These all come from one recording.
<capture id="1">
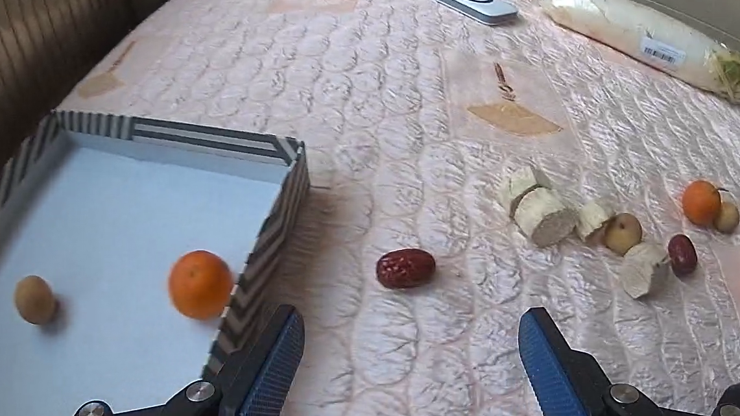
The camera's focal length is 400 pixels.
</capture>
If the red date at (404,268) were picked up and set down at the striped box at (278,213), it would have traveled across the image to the left.
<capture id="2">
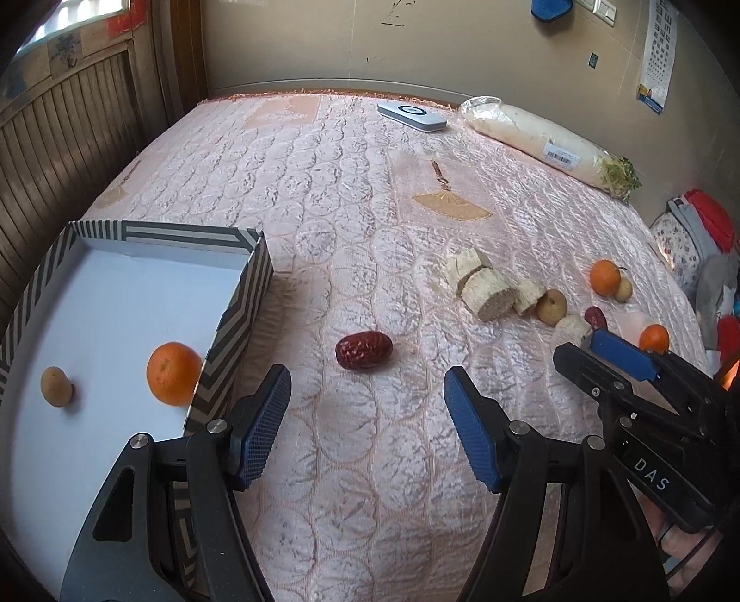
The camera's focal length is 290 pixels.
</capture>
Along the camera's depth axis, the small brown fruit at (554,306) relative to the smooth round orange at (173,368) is farther.
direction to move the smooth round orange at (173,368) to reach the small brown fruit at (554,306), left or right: right
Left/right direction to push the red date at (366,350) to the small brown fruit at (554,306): right.
